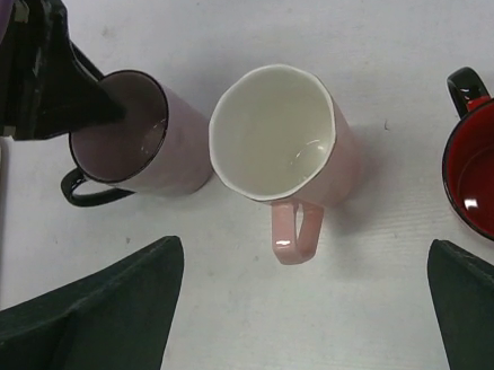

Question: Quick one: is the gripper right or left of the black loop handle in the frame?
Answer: right

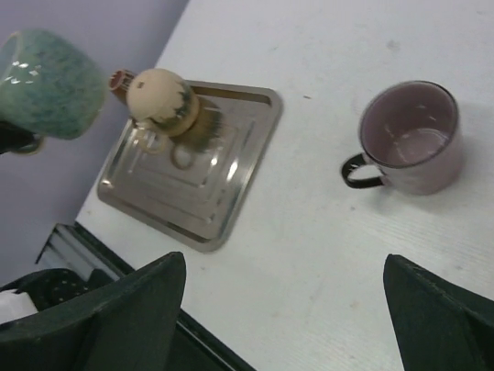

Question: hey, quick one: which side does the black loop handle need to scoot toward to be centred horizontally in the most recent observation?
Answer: left

